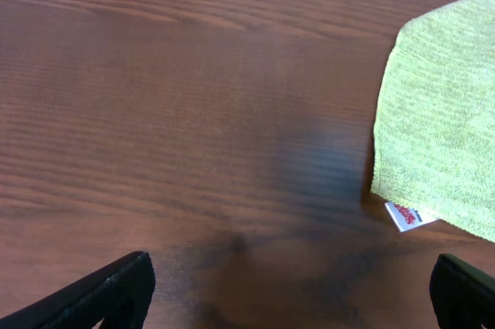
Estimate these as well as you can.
**How far forward must the end effector still travel before its fingertips come level with the tag at pixel x=406, y=217? Measure in cm. Format: JSON**
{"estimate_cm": 9.1}

**Is the tag at pixel x=406, y=217 right of the gripper or left of it? Format: JSON**
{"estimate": "right"}

**Is the separation between the cloth at pixel x=481, y=122 and the tool tip below 40 cm? Format: JSON**
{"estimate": true}

